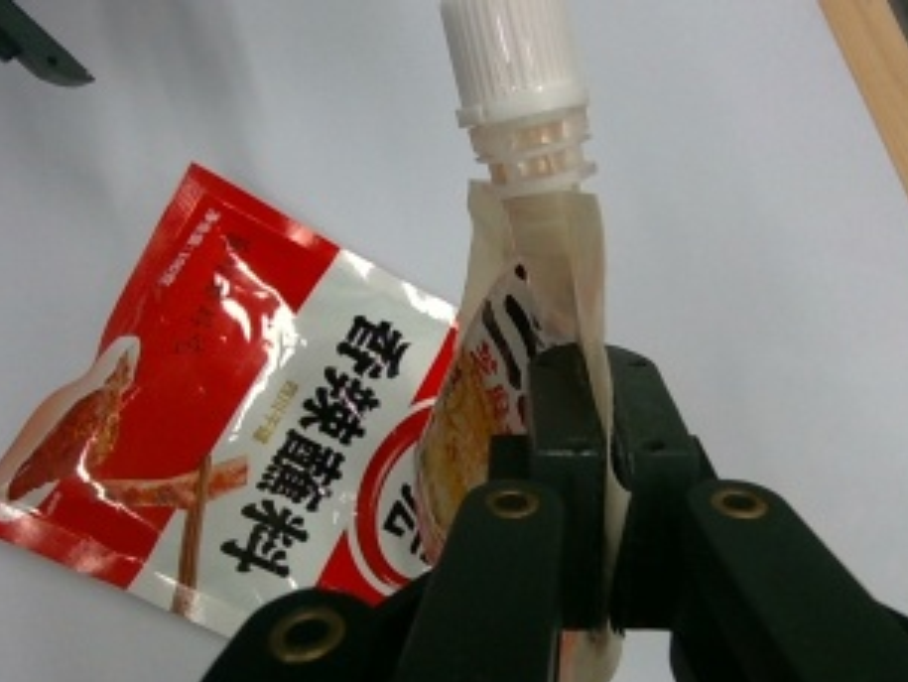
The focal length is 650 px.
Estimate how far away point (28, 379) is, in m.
0.241
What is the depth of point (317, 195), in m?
0.289
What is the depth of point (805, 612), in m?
0.054
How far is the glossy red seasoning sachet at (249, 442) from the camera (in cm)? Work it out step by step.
Physical size ≈ 15.2 cm
Opposite edges: (160, 605), (352, 255)
Size in the image = √((352 - 160)² + (605 - 255)²) = 399 px
Distance = focal length × physical size / size in the image = 650 × 15.2 / 399 = 24.8 cm
